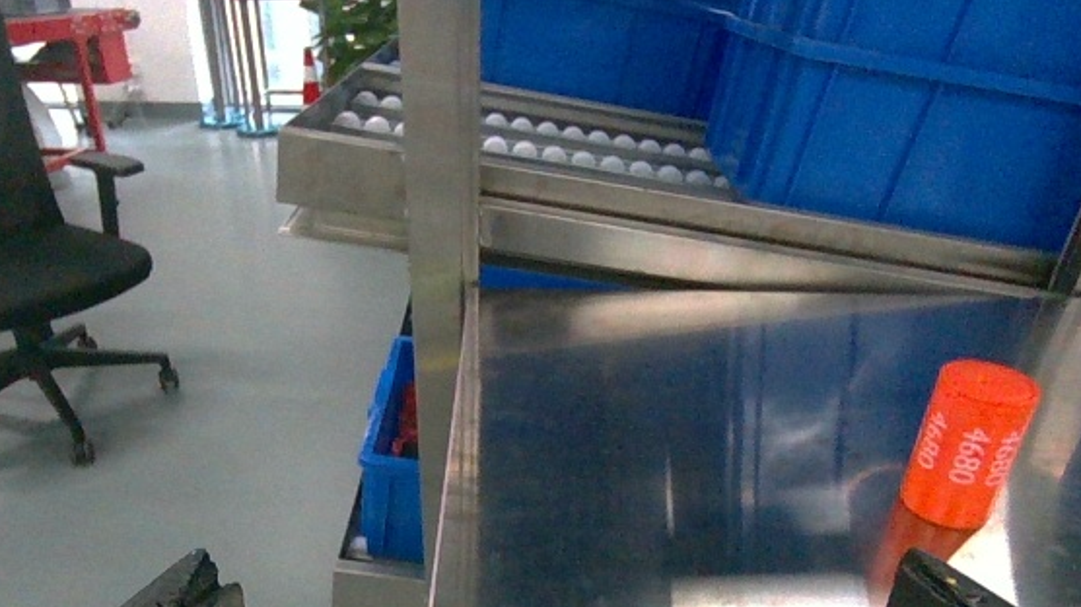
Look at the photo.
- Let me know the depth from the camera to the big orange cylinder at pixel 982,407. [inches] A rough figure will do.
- 16 in, roughly.
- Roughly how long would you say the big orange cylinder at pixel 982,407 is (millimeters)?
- About 92 mm, I think.
